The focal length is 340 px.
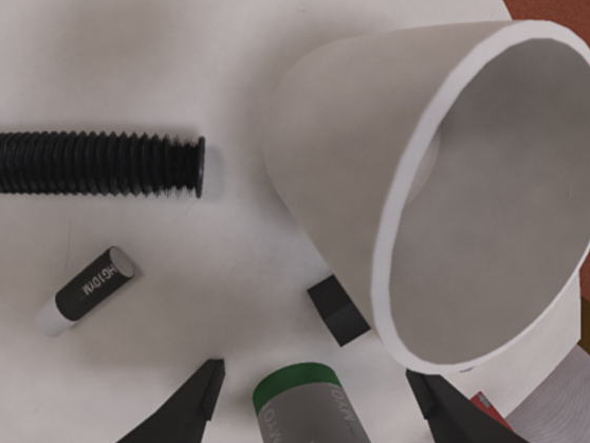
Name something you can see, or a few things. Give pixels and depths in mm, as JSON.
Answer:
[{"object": "battery", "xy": [85, 292], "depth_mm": 105}, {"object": "bolt", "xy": [77, 164], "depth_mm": 79}, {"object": "block", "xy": [337, 311], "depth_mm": 131}, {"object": "mug", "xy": [471, 188], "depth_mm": 116}]

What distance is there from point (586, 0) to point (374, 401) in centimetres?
205.3

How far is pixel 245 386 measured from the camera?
0.166 m

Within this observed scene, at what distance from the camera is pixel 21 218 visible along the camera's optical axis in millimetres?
100

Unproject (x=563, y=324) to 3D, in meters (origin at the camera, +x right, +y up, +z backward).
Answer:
(0.297, -0.113, -0.280)

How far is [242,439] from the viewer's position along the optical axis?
18.9 centimetres

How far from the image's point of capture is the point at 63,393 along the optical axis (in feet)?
0.449

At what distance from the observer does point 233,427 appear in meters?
0.181

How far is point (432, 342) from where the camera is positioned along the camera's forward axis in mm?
74

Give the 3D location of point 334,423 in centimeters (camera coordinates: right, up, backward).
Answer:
(1.8, -9.2, -13.4)

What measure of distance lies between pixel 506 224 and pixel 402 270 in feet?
0.130

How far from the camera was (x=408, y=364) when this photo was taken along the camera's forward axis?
2.39 inches

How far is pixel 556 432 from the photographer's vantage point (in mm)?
336

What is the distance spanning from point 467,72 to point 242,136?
0.087 metres
